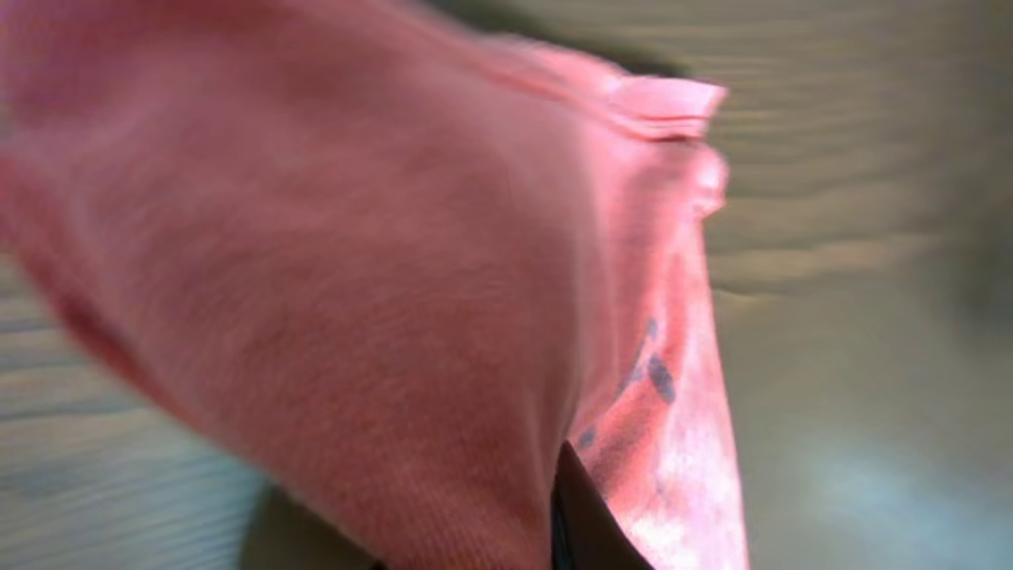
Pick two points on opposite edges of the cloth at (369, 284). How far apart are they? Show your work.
Actual size ~ 23.5 cm
Edges: (35, 284), (706, 284)
Apparent size = 706 - 35 = 671 px
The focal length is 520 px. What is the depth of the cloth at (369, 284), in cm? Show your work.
Depth = focal length * actual size / apparent size = 520 * 23.5 / 671 = 18.2 cm
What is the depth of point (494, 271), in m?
0.187
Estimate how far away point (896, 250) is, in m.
0.274
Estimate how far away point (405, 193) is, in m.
0.178
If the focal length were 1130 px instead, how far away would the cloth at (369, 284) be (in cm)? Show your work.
Depth = focal length * actual size / apparent size = 1130 * 23.5 / 671 = 39.6 cm
